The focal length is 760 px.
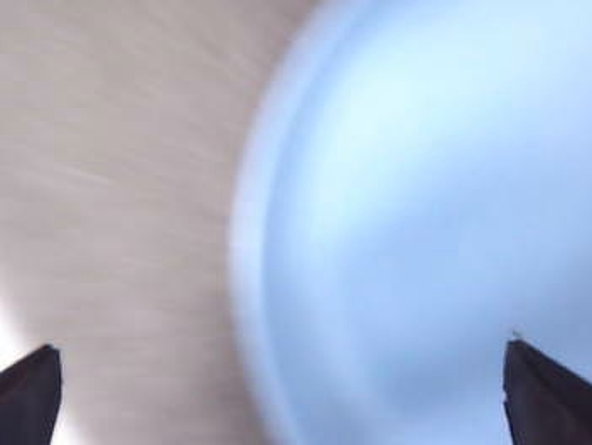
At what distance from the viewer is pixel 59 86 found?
8.03 inches

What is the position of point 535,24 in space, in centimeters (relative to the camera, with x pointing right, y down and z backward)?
(6.5, -5.4, -20.7)

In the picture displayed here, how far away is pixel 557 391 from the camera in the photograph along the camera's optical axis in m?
0.104

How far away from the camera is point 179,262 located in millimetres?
211

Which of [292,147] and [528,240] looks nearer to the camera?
[292,147]

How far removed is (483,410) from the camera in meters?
0.216

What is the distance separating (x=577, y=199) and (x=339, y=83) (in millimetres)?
77

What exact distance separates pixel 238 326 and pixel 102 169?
5.8cm

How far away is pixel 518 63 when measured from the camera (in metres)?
0.209

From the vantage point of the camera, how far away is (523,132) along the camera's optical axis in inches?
8.33

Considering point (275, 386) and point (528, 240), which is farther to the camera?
point (528, 240)

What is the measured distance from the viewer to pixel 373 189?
0.679 ft

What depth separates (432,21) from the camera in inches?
7.84

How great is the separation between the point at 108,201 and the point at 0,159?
31 mm

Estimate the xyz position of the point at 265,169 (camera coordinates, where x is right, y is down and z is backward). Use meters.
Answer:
(-0.008, -0.013, -0.188)

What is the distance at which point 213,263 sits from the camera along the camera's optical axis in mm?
212

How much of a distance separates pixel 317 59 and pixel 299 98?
0.42 inches

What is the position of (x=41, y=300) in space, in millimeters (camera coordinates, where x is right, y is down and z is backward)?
(-70, 21, -208)

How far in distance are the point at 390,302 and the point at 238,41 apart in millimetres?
83

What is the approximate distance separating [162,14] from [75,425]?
0.116 metres
